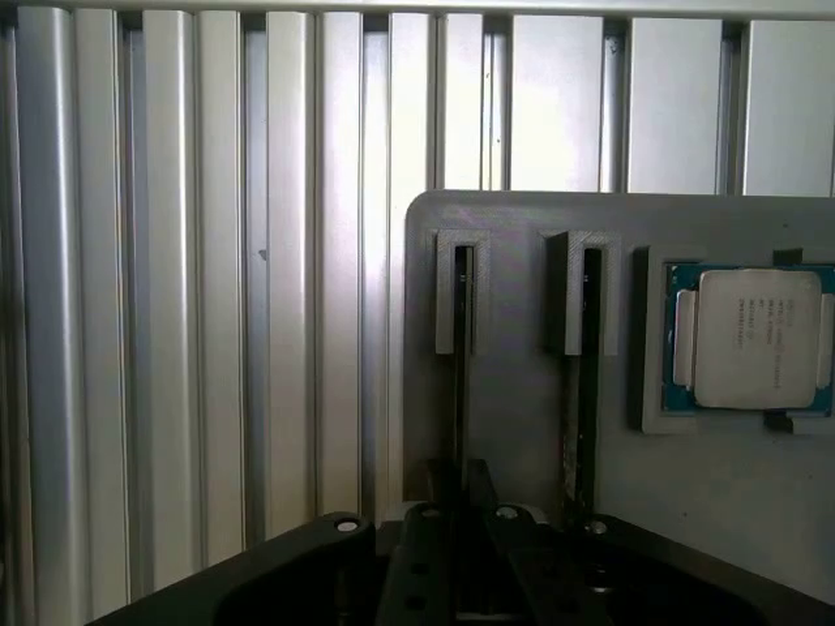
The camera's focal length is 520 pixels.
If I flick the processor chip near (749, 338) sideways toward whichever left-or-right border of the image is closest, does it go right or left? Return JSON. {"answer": "right"}
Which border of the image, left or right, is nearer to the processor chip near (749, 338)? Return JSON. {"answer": "right"}
